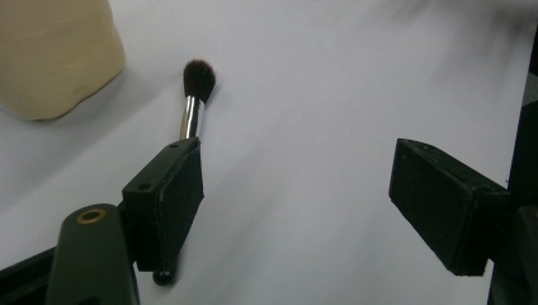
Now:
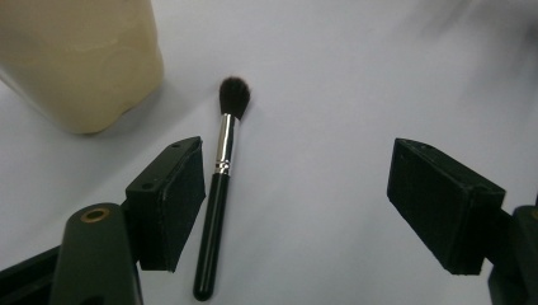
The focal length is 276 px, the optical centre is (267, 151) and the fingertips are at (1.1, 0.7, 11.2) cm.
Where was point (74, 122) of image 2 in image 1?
[26, 109]
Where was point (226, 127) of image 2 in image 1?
[190, 109]
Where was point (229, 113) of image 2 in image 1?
[192, 96]
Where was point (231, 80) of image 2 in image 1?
[194, 63]
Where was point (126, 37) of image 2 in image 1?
[79, 18]
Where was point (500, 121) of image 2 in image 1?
[472, 101]
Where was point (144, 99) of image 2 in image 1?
[104, 85]
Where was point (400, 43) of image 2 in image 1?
[370, 30]
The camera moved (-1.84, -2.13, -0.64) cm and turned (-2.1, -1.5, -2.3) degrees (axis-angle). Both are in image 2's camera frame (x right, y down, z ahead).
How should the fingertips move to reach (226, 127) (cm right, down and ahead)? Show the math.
Match in image 1: (190, 109)
Lens distortion: small
Corrected for the turn = (190, 109) rotated by (2.1, 1.5, 2.3) degrees = (199, 96)
Shift in y = 96 - 127 = -31 px
Pixels from centre = 96 - 151 = -55 px
Depth = (focal length × move down - pixels from centre × move ahead) / shift = (276 × (-2.13) - (-55) × (-0.64)) / (-31) = (-587.88 - 35.2) / (-31) = -623.08 / (-31) = 20.1 cm
Right of the camera = (x - centre x) × depth / focal length = (226 - 267) × 20.1 / 276 = -3.0 cm
Down from the camera = (y - centre y) × depth / focal length = (127 - 151) × 20.1 / 276 = -1.7 cm
Offset = (right, down, depth) - fingertips = (-3.0, -1.7, 20.1) - (1.1, 0.7, 11.2) = (-4.1, -2.4, 8.9) cm
Is that point where the fingertips would close? no
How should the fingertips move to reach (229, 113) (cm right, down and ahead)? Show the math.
Match in image 1: (192, 96)
Lens distortion: small
Corrected for the turn = (192, 96) rotated by (2.1, 1.5, 2.3) degrees = (202, 83)
Shift in y = 83 - 113 = -30 px
Pixels from centre = 83 - 151 = -68 px
Depth = (focal length × move down - pixels from centre × move ahead) / shift = (276 × (-2.13) - (-68) × (-0.64)) / (-30) = (-587.88 - 43.52) / (-30) = -631.4 / (-30) = 21.0 cm
Right of the camera = (x - centre x) × depth / focal length = (229 - 267) × 21.0 / 276 = -2.9 cm
Down from the camera = (y - centre y) × depth / focal length = (113 - 151) × 21.0 / 276 = -2.9 cm
Offset = (right, down, depth) - fingertips = (-2.9, -2.9, 21.0) - (1.1, 0.7, 11.2) = (-4.0, -3.6, 9.8) cm
Is that point where the fingertips would close? no
